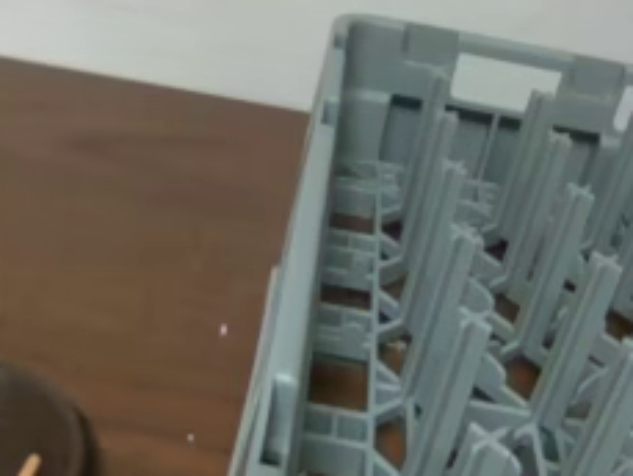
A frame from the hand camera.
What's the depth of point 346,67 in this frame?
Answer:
Approx. 49.4 cm.
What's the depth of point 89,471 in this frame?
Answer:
Approx. 31.5 cm.
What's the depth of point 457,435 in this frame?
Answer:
Approx. 29.7 cm.
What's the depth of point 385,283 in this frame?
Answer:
Approx. 43.6 cm.
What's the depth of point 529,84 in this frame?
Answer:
Approx. 59.8 cm.
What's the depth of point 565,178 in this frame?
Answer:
Approx. 50.9 cm.
